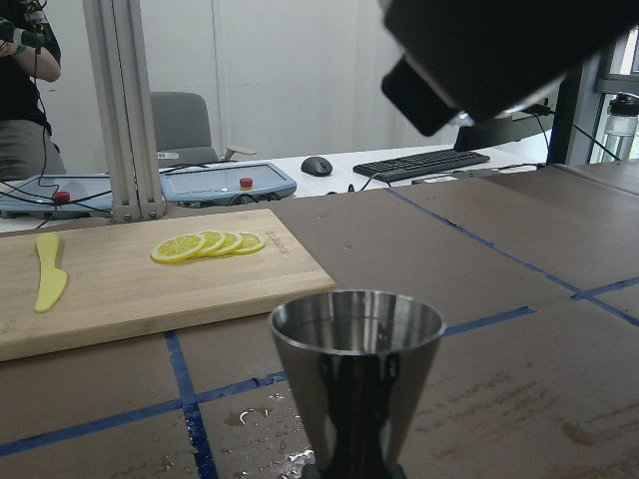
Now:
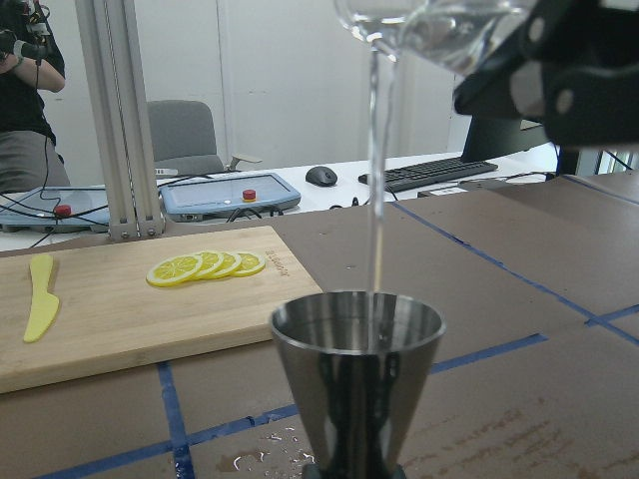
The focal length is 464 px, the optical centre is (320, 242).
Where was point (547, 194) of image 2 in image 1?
[538, 182]
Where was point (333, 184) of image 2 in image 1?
[328, 174]
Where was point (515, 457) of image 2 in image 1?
[504, 413]
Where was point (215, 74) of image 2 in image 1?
[209, 66]
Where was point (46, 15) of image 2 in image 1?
[43, 4]
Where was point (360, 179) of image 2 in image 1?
[355, 169]
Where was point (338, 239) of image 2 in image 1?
[336, 222]
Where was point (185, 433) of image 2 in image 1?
[194, 393]
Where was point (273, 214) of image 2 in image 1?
[270, 200]
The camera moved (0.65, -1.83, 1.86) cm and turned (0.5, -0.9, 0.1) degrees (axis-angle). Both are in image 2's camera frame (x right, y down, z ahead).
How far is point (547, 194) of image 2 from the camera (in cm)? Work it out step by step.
In image 1: (538, 182)
Lens distortion: small
With the camera's turn undone = (538, 182) rotated by (-0.5, 0.9, -0.1) degrees = (547, 185)
Disparity in y = 185 - 194 = -9 px, too small to triangulate
Depth by eye ≈ 84.9 cm
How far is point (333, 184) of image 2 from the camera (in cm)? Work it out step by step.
In image 1: (328, 174)
Lens distortion: small
With the camera's turn undone = (328, 174) rotated by (-0.5, 0.9, -0.1) degrees = (335, 178)
Disparity in y = 178 - 184 = -6 px, too small to triangulate
Depth by eye ≈ 125.3 cm
